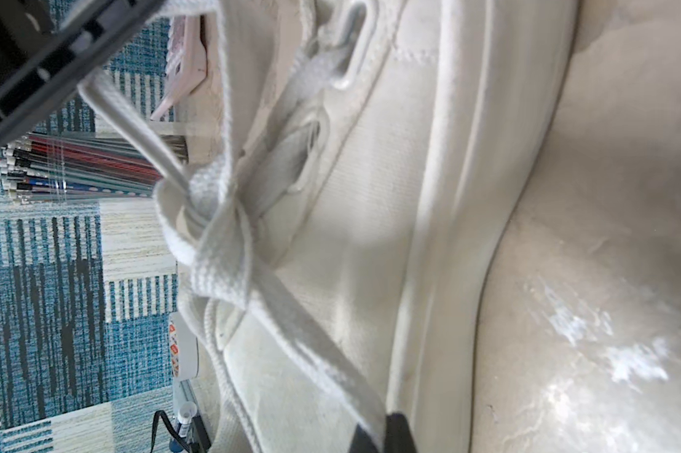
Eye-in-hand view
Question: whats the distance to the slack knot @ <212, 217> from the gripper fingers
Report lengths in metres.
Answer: The fingertips are 0.06 m from the slack knot @ <212, 217>.

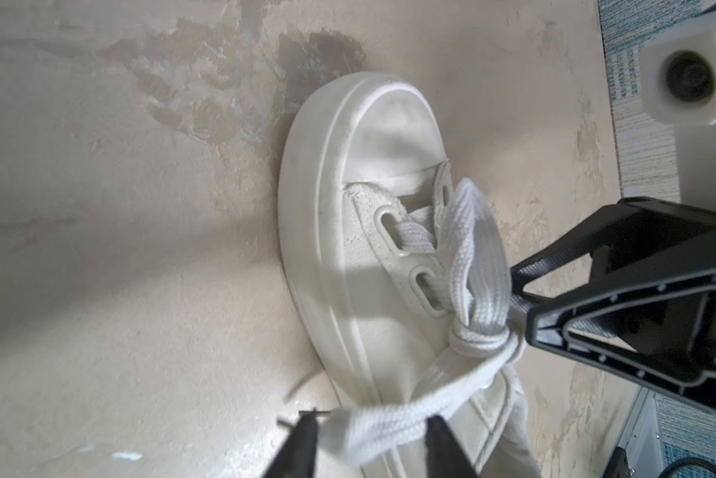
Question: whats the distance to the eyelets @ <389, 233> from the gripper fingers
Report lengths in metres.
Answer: The fingertips are 0.08 m from the eyelets @ <389, 233>.

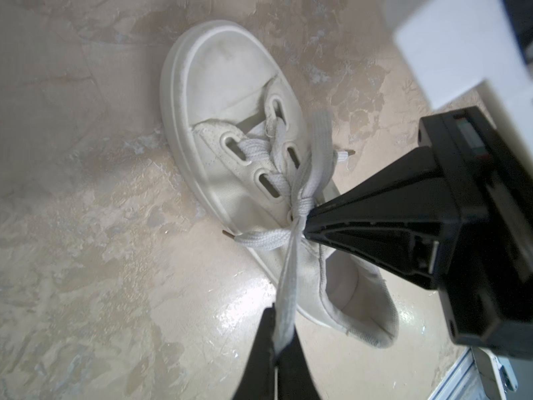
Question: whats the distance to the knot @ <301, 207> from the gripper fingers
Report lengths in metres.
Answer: The fingertips are 0.06 m from the knot @ <301, 207>.

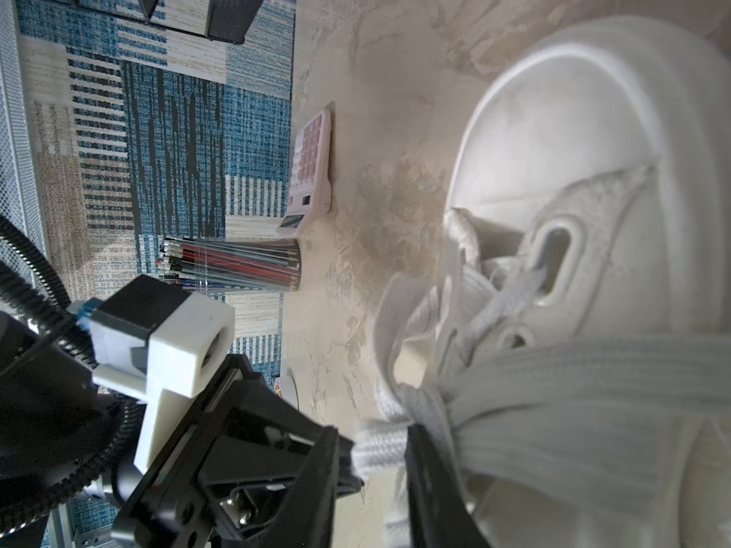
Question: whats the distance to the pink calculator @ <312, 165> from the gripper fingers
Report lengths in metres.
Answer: The fingertips are 0.33 m from the pink calculator @ <312, 165>.

